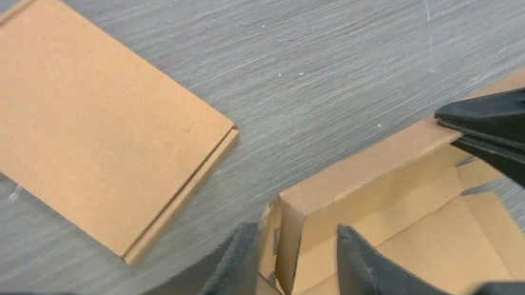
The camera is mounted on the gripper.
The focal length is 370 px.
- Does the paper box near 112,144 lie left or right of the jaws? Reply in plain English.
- The side of the gripper that the paper box near 112,144 is on is the left.
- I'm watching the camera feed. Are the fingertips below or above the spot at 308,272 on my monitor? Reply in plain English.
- In the frame, the fingertips are above the spot at 308,272.
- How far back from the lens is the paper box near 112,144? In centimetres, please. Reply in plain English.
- From where the picture was taken, the paper box near 112,144 is about 27.7 centimeters away.
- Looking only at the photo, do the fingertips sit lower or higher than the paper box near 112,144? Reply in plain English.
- The fingertips are lower in the photo.
